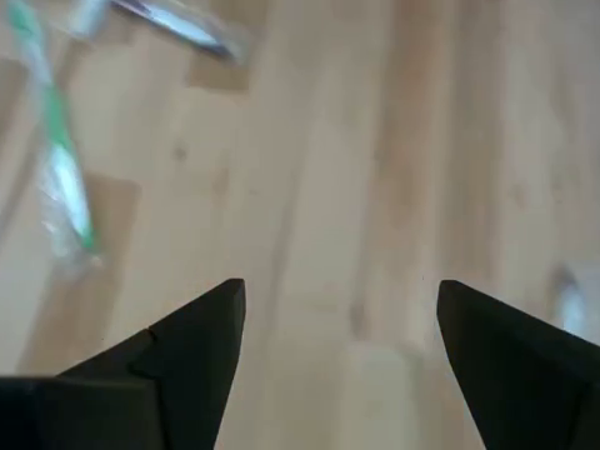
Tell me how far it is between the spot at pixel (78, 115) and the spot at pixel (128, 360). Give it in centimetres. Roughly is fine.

~25 centimetres.

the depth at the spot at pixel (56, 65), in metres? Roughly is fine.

~0.28 metres.

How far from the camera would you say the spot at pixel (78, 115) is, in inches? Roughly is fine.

~11 inches.

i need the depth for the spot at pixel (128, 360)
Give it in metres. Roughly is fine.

~0.06 metres.

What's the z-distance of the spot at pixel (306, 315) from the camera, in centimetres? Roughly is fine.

~23 centimetres.

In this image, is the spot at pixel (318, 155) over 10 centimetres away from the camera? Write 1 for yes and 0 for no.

1

